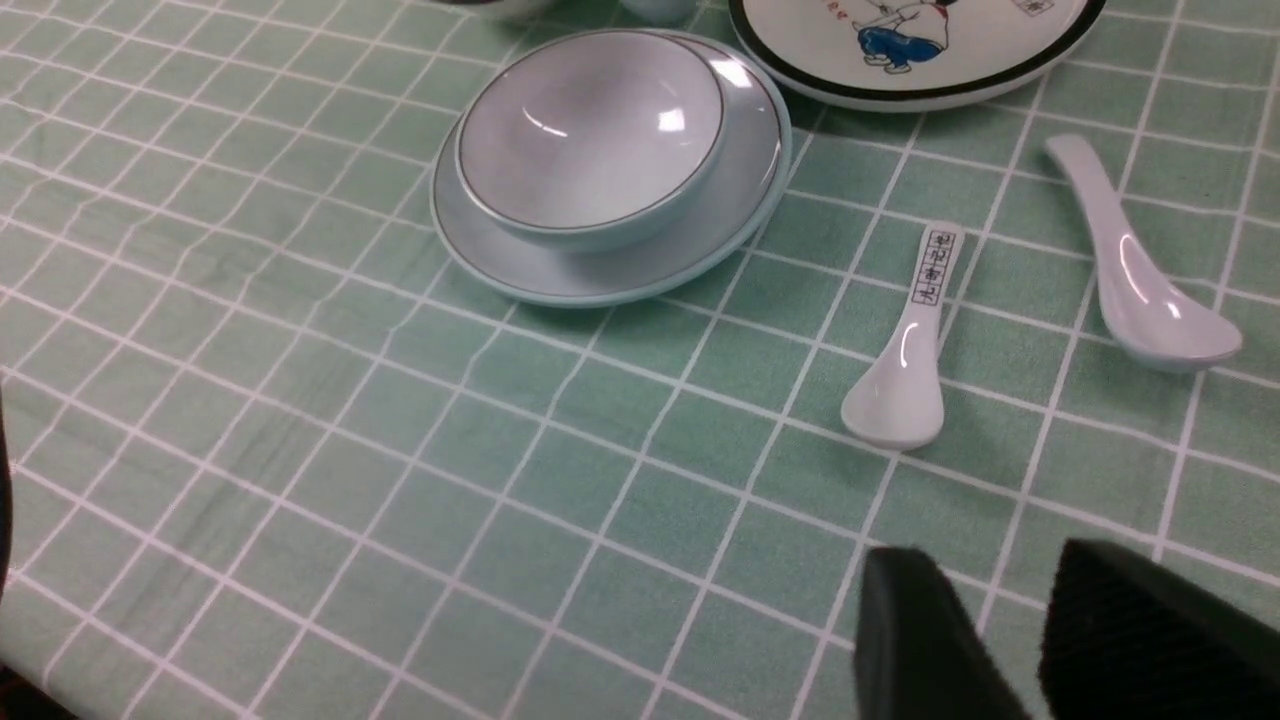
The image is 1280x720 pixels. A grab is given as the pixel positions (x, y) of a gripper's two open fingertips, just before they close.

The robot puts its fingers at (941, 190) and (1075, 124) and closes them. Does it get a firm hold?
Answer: No

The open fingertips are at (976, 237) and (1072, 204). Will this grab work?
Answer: No

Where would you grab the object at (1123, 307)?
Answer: [[1058, 274], [1160, 244]]

